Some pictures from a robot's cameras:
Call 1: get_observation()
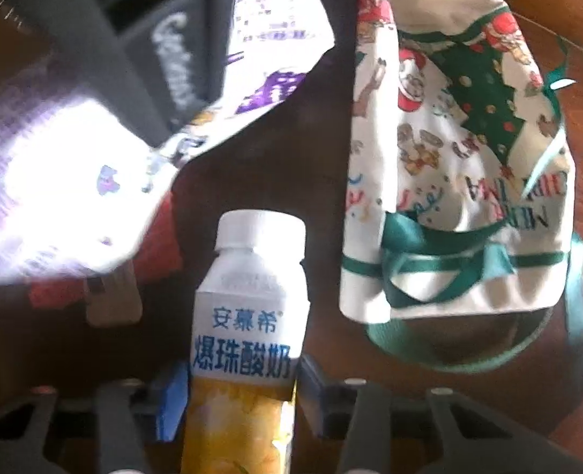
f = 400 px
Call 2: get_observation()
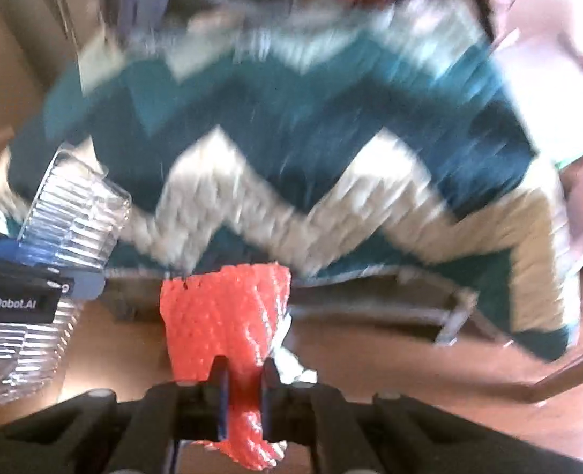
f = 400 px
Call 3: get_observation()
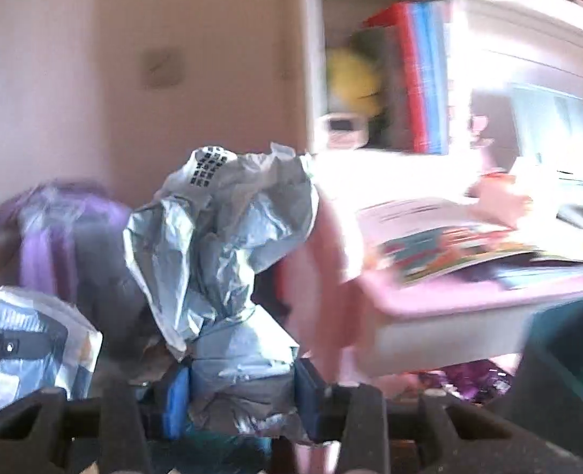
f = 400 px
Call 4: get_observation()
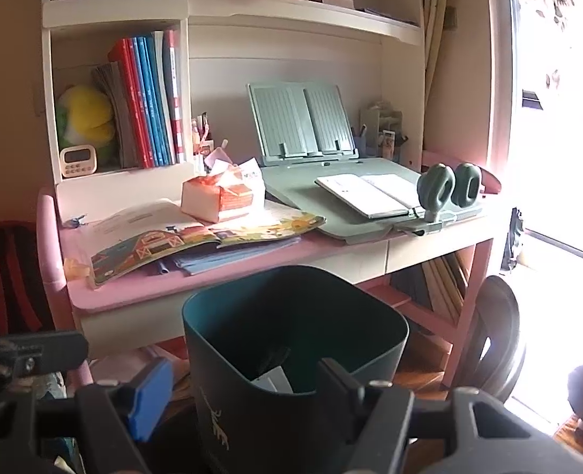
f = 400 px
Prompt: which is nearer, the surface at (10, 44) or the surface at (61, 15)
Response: the surface at (61, 15)

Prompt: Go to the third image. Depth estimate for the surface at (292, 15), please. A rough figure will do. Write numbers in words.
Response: seven hundred forty-seven millimetres

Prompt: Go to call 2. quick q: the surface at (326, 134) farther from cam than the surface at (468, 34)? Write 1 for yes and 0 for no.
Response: 0

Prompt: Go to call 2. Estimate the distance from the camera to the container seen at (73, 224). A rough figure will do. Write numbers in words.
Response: two hundred nine millimetres

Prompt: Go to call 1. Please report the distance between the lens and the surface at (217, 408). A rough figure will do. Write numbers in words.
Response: one hundred thirteen millimetres

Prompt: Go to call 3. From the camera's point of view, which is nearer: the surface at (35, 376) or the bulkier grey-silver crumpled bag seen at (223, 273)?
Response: the bulkier grey-silver crumpled bag seen at (223, 273)

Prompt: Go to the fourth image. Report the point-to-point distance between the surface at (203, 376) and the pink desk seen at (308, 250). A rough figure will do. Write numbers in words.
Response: two hundred ninety millimetres

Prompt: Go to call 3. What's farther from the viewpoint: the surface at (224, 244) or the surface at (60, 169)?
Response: the surface at (60, 169)

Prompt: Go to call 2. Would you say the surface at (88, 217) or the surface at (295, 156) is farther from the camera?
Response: the surface at (295, 156)

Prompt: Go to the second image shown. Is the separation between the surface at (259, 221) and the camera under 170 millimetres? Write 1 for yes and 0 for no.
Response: 0

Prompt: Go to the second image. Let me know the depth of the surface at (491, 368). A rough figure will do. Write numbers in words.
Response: five hundred seventy-one millimetres

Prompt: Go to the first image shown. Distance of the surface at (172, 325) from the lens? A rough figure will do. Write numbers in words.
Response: one hundred ninety-six millimetres

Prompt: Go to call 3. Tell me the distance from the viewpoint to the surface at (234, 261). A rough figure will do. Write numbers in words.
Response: one hundred twenty-one millimetres

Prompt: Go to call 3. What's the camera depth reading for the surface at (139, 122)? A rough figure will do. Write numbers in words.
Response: eight hundred twenty-six millimetres

